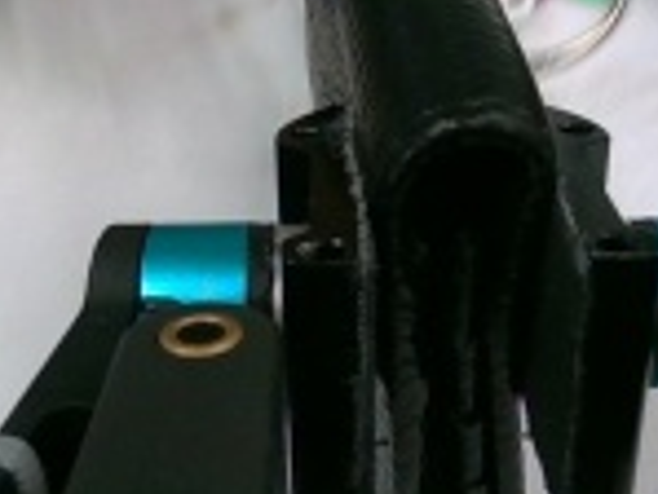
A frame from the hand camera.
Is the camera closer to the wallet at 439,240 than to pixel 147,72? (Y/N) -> Y
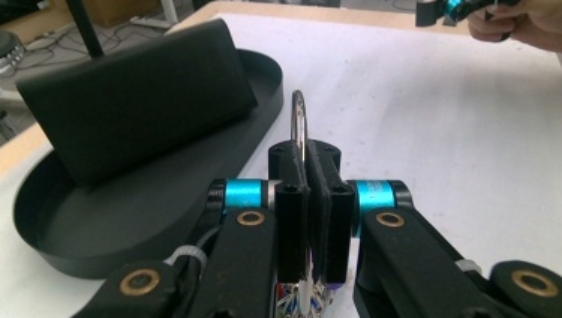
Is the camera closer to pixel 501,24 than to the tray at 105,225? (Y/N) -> N
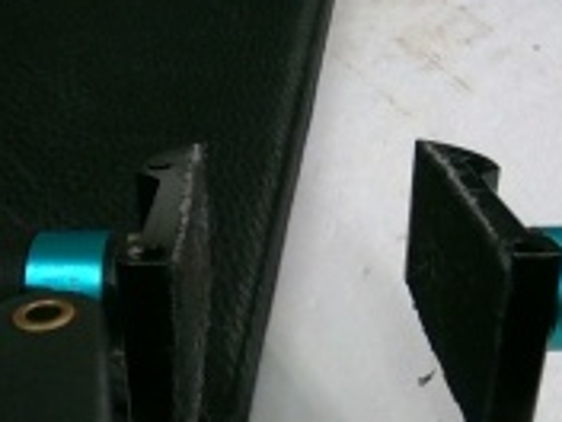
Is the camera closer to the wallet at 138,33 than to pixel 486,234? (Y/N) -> N
